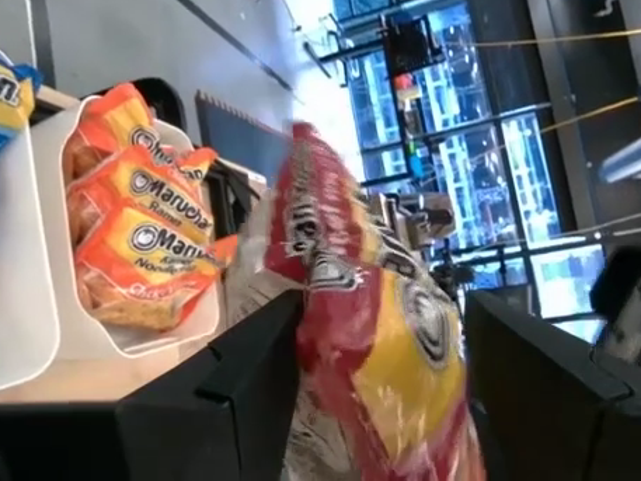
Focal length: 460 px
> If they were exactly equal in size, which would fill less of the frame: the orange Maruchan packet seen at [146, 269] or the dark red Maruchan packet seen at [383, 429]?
the orange Maruchan packet
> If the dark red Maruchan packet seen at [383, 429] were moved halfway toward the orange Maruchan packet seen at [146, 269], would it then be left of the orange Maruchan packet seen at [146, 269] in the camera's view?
no
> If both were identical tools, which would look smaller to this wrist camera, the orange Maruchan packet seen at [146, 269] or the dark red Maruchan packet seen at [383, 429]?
the orange Maruchan packet
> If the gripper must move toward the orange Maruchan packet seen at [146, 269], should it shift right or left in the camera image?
left
